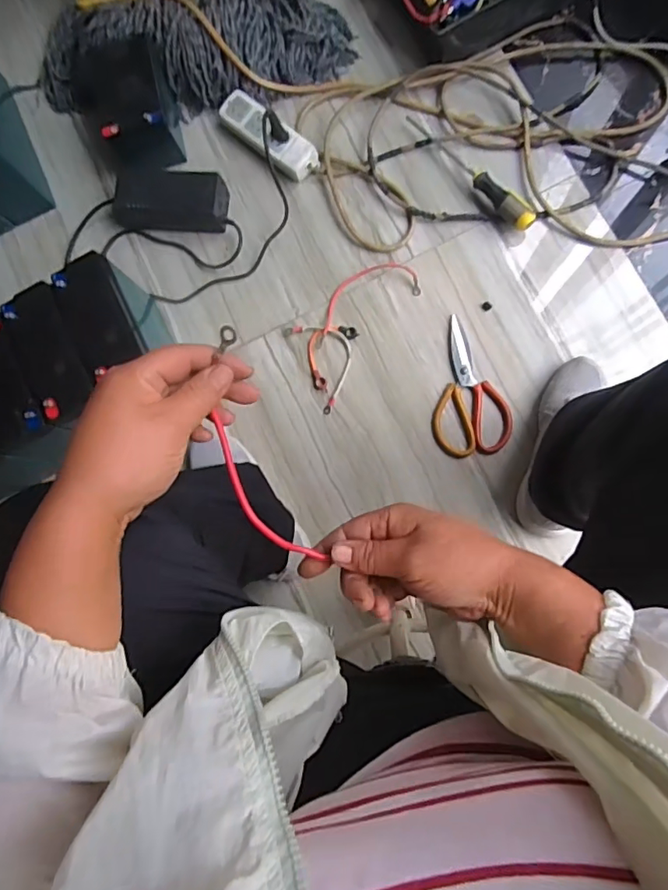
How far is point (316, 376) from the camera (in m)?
0.797
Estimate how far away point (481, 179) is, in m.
0.778
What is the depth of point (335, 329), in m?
0.801
